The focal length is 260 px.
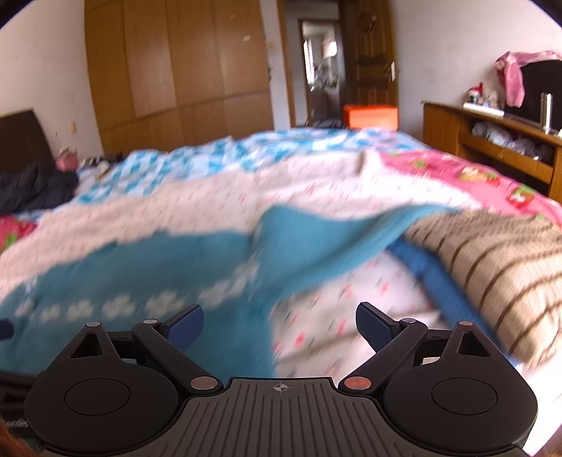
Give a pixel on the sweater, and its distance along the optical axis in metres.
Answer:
(141,267), 0.357 metres

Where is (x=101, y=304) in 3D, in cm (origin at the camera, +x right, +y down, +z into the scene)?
(-24.9, 8.5, 29.3)

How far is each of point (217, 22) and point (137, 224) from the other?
7.125 ft

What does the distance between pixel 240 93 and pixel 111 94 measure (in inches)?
48.31

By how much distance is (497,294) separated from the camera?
15.3cm

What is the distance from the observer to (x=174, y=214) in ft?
1.710

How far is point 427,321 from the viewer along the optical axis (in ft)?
0.767

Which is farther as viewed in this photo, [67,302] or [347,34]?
[347,34]

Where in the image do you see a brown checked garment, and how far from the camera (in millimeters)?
(492, 260), 171 millimeters

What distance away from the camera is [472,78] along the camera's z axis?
3.928 ft

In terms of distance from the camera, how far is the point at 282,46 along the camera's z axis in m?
2.243

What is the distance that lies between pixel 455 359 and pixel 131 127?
259.9cm

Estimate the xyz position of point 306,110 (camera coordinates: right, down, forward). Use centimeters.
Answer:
(38.3, -207.8, 374.5)

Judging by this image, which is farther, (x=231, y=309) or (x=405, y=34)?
(x=405, y=34)

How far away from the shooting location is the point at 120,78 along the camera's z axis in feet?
5.473

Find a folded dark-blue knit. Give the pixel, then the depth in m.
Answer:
(432, 278), 0.248 m

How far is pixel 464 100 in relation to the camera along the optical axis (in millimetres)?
1356

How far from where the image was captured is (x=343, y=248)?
12.23 inches

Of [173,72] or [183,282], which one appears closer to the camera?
[183,282]
